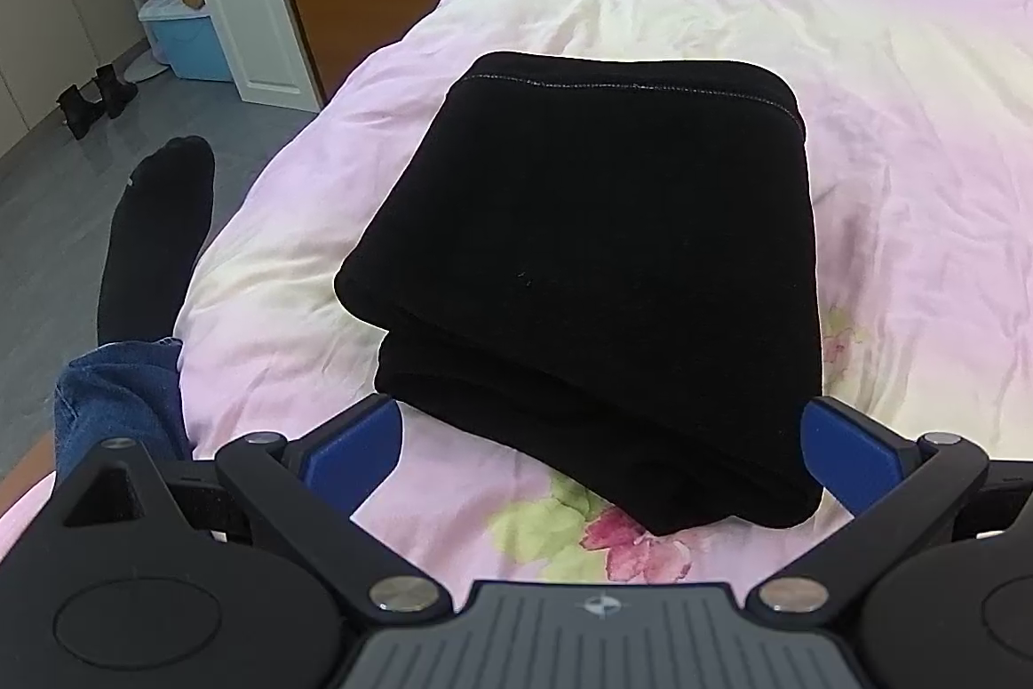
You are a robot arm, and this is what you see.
teleop here, will the black pants near (x=598, y=264) fit between the pads at 13 centimetres open?
No.
How far is the black pants near (x=598, y=264) away from the quilt near (x=997, y=148)? Give it in centimeters. A rough figure will do.
40
closest to cam between the quilt near (x=997, y=148) and the black pants near (x=598, y=264)?
black pants
